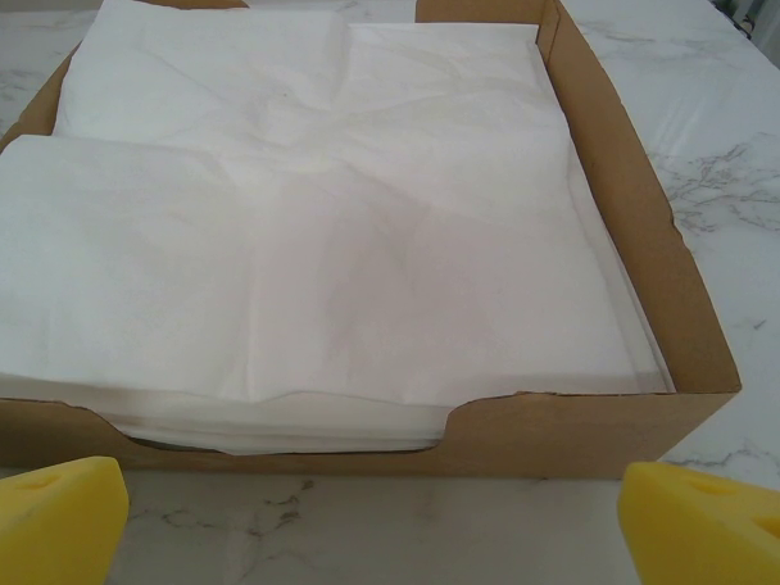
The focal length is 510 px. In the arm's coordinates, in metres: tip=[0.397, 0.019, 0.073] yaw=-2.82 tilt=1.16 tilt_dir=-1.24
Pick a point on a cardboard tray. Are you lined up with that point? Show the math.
Cardboard tray: pixel (620, 172)
Where the gripper would land if lowered vertically: (377, 562)
Error right in the image ≈ 0.084 m
Error up in the image ≈ 0.107 m
Image right, in the arm's axes = (cos(yaw), sin(yaw)) = (cos(-2.82), sin(-2.82)) = (-0.949, -0.316)
Image up, in the arm's axes = (-sin(yaw), cos(yaw)) = (0.316, -0.949)
Move = error right × image right + error up × image up = 0.084 × (-0.949, -0.316) + 0.107 × (0.316, -0.949) = (-0.046, -0.128) m
New position = tip + move = (0.397, 0.019) + (-0.046, -0.128) = (0.351, -0.109) m
Distance to move = √((-0.046)² + (-0.128)²) = 0.136 m
Lined up (within 0.02 m)? 0.136 ≥ 0.02, so no
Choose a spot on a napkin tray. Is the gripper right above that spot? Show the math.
Napkin tray: pixel (633, 198)
Where the gripper would land if lowered vertically: (377, 562)
Error right in the image ≈ 0.083 m
Error up in the image ≈ 0.094 m
Image right, in the arm's axes = (cos(yaw), sin(yaw)) = (cos(-2.82), sin(-2.82)) = (-0.949, -0.316)
Image up, in the arm's axes = (-sin(yaw), cos(yaw)) = (0.316, -0.949)
Move = error right × image right + error up × image up = 0.083 × (-0.949, -0.316) + 0.094 × (0.316, -0.949) = (-0.049, -0.115) m
New position = tip + move = (0.397, 0.019) + (-0.049, -0.115) = (0.348, -0.096) m
Distance to move = √((-0.049)² + (-0.115)²) = 0.125 m
Lined up (within 0.02 m)? 0.125 ≥ 0.02, so no
